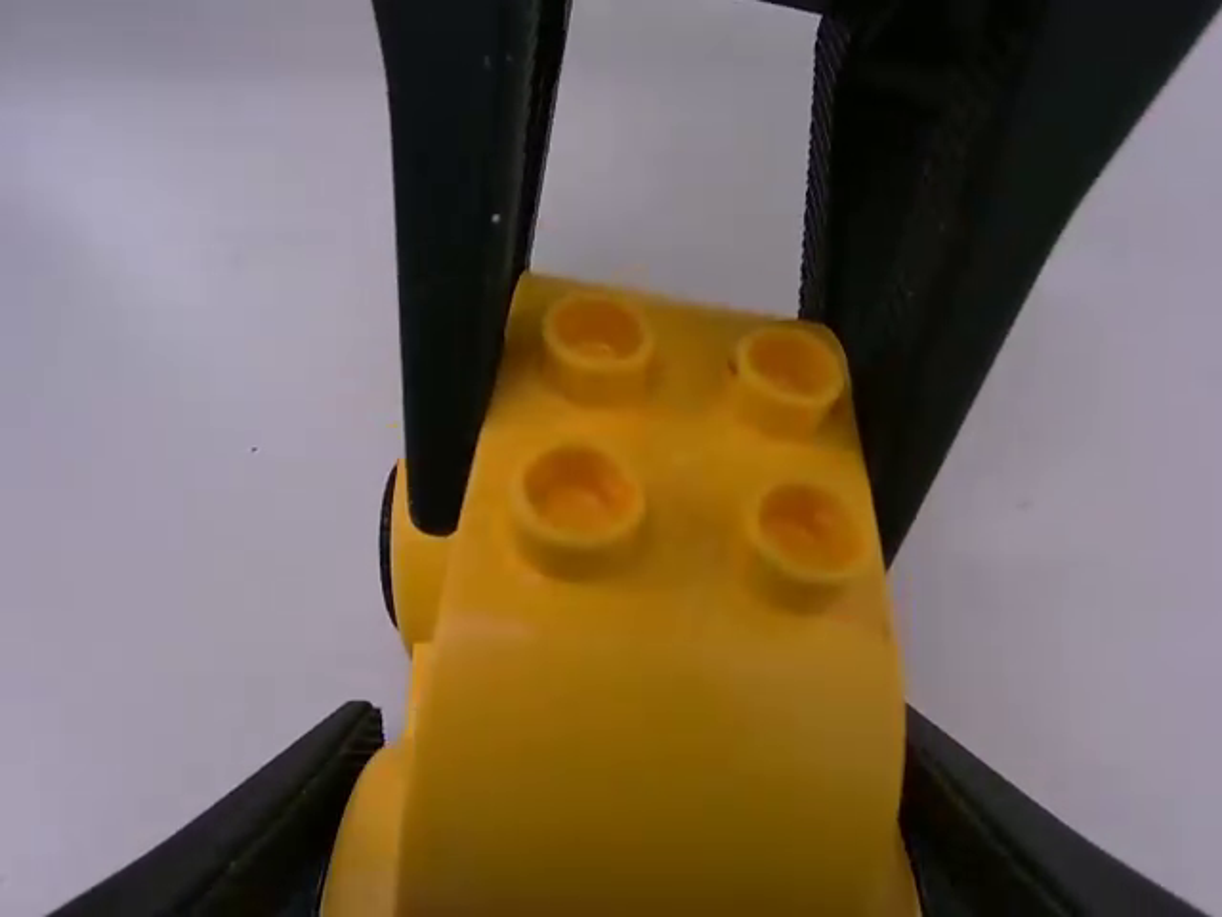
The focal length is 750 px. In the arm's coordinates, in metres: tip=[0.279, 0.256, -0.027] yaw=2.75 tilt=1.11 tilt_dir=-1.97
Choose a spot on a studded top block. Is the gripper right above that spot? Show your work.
Studded top block: pixel (659, 575)
Where the gripper would land: (618, 741)
Gap right in the image ≈ 0.002 m
Gap up in the image ≈ -0.005 m (as if seen from straight overhead; perspective puts the point's pixel above the landing spot)
Image right, in the arm's axes = (cos(yaw), sin(yaw)) = (cos(2.75), sin(2.75)) = (-0.924, 0.382)
Image up, in the arm's axes = (-sin(yaw), cos(yaw)) = (-0.382, -0.924)
Move = gap right · image right + gap up · image up = 0.002 · (-0.924, 0.382) + (-0.005) · (-0.382, -0.924) = (0.000, 0.005) m
Goal = tip + move = (0.279, 0.256) + (0.000, 0.005) = (0.279, 0.261) m
Length of the move = √(0.000² + 0.005²) = 0.005 m
Lined up (within 0.02 m)? 0.005 < 0.02, so yes
